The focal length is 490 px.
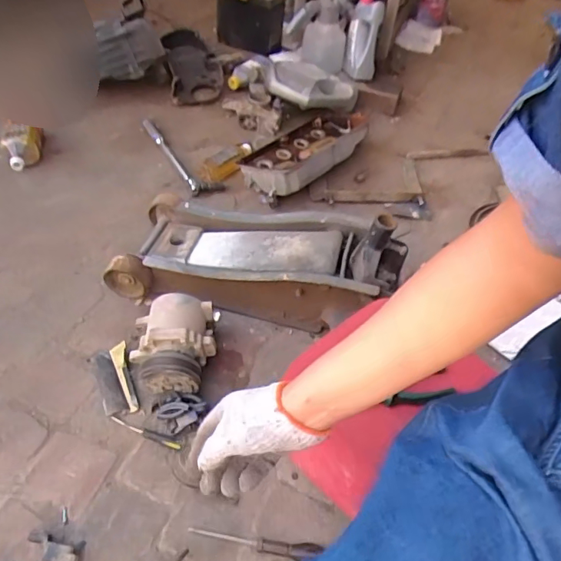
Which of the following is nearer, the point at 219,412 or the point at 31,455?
the point at 219,412

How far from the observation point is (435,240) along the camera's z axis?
119.6cm

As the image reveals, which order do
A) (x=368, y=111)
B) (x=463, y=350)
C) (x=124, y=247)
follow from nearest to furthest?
1. (x=463, y=350)
2. (x=124, y=247)
3. (x=368, y=111)

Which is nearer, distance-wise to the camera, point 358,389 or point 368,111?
point 358,389

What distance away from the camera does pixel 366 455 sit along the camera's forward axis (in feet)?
1.95

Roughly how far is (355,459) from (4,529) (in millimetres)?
513

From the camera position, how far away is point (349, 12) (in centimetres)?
158.9

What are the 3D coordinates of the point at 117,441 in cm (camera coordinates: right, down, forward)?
(-26.7, 26.4, 80.4)

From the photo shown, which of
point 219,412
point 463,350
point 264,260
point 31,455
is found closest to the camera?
point 463,350

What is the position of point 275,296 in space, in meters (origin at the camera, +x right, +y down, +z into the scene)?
(-0.010, 0.030, 0.940)

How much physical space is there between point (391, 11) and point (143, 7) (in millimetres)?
920

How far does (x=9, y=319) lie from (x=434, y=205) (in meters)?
1.01

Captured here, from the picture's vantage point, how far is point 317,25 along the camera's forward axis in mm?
1541

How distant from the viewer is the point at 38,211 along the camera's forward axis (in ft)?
3.75

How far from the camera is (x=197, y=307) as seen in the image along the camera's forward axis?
87.3 cm

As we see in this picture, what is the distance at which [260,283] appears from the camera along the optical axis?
928 mm

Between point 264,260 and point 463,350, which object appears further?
point 264,260

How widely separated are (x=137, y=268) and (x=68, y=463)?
0.37 m

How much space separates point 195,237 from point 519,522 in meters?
0.83

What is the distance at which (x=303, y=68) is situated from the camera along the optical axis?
59.13 inches

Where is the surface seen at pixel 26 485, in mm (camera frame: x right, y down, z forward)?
(-388, 313, 748)

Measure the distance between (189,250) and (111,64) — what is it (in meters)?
0.74

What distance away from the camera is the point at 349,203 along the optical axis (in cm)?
123.8
